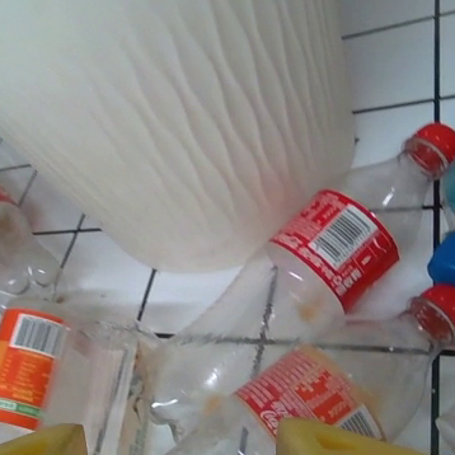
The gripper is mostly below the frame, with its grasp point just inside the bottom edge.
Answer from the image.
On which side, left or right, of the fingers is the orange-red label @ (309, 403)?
I'm going with right.
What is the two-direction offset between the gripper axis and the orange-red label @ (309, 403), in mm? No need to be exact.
To line the gripper up with the orange-red label @ (309, 403) in its own frame, it should move 60 mm right and 82 mm down.
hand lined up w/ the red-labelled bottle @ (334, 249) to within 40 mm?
no
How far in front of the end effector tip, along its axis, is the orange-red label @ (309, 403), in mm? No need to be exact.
Approximately 103 mm.
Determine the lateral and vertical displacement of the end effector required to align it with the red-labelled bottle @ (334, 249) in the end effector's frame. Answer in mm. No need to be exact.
The gripper should go 87 mm right and 41 mm down.
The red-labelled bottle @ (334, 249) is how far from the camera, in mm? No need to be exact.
That's 269 mm.
